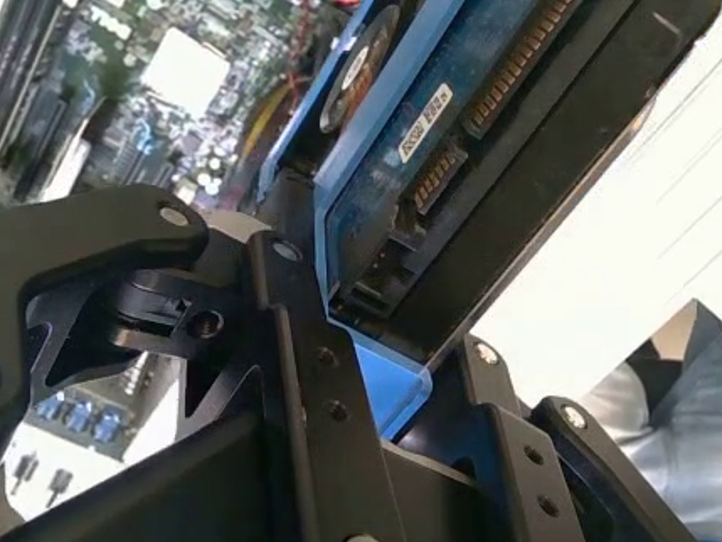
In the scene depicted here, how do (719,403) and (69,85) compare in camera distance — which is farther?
(719,403)

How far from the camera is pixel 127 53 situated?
1.418 ft

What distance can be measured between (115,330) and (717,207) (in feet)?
1.818

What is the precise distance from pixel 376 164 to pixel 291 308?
0.152ft

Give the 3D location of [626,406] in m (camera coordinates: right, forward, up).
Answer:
(0.384, 0.983, -0.196)

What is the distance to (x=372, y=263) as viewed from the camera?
0.382 feet

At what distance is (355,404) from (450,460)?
1.14 inches

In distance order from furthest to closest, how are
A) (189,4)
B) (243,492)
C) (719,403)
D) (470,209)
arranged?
1. (719,403)
2. (189,4)
3. (470,209)
4. (243,492)

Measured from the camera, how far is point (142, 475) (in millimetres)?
70

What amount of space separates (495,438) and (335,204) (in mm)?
65

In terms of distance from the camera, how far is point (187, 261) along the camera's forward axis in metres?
0.105

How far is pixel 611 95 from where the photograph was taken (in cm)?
10.0

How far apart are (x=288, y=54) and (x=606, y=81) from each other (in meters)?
0.368

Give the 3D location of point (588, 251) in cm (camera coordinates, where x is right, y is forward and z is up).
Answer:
(18.8, 56.2, 1.6)

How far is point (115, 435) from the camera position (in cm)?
43.8

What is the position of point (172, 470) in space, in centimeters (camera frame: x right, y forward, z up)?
(-2.1, 7.2, -2.2)

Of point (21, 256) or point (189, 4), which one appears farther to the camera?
point (189, 4)

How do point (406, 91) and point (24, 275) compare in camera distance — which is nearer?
point (24, 275)

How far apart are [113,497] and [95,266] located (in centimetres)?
3.5

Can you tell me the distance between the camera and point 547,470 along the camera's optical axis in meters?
0.096

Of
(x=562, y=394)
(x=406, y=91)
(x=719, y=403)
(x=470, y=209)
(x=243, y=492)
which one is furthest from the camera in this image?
(x=719, y=403)

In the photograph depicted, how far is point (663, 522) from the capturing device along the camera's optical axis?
10.3 cm

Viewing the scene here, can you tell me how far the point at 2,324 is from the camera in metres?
0.072
